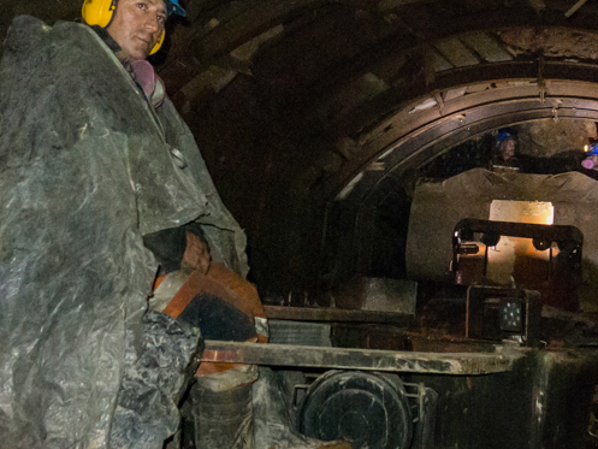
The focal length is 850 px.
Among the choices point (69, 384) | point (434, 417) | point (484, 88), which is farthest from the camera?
point (484, 88)

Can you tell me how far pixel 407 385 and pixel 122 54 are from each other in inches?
69.7

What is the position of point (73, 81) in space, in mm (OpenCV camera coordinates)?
(-729, -464, 2762)

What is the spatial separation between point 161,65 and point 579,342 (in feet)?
11.1

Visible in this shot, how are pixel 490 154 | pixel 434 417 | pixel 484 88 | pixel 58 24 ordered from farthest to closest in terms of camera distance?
pixel 490 154 > pixel 484 88 > pixel 434 417 > pixel 58 24

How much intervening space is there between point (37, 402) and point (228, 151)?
4.68m

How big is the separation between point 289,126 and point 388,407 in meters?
4.78

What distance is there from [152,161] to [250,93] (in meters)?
4.22

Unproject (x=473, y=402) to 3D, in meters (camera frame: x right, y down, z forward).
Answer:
(0.71, 0.73, 3.45)

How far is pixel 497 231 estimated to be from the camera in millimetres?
7776

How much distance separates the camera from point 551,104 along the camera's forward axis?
31.6 ft

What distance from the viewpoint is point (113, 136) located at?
272 cm

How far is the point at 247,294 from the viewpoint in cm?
312

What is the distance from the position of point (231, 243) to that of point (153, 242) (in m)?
0.78

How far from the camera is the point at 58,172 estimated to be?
2613 mm

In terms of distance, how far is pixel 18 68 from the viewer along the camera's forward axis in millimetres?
2894

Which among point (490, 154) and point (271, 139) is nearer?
point (271, 139)

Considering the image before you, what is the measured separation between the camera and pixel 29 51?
2.89 m

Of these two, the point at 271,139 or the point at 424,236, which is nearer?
the point at 271,139

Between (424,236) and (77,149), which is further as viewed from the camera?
(424,236)

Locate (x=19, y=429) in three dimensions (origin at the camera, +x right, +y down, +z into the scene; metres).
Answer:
(-0.79, 0.58, 2.42)

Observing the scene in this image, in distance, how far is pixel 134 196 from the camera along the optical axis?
2678 millimetres

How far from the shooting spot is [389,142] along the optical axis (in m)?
9.58
